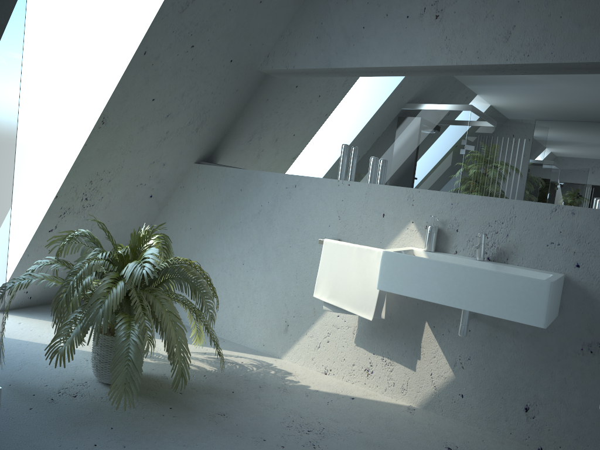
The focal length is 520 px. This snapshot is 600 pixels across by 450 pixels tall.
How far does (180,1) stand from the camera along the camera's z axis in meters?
2.79

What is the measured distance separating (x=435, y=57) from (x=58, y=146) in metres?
2.33

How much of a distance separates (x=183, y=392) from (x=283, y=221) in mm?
1253

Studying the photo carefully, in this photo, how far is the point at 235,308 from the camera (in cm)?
369

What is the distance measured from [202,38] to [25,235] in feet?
5.78

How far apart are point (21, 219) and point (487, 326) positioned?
3.02 metres

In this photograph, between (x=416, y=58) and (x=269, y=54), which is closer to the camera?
(x=416, y=58)

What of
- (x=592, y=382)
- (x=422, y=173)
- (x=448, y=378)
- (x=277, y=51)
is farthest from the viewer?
(x=277, y=51)

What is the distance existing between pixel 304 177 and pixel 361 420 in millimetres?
1507

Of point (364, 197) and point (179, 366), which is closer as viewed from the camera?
point (179, 366)

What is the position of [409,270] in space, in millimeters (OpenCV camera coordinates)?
(539, 223, 2547)

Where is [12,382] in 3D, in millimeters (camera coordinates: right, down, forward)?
(-1465, 802, 2648)

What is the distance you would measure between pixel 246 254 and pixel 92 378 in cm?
128

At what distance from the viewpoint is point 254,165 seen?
12.3 feet

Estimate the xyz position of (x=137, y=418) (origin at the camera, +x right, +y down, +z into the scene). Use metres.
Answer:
(-0.76, 0.90, 2.43)

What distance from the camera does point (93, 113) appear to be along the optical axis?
10.0 ft

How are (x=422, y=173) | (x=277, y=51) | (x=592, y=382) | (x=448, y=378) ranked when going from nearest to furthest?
(x=592, y=382), (x=448, y=378), (x=422, y=173), (x=277, y=51)

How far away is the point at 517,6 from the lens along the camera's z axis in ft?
8.68

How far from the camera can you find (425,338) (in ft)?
9.57

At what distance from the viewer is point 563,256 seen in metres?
2.53

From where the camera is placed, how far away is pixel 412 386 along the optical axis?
117 inches

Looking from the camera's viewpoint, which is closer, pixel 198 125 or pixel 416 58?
pixel 416 58

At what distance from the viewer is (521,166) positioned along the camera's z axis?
2.75 m
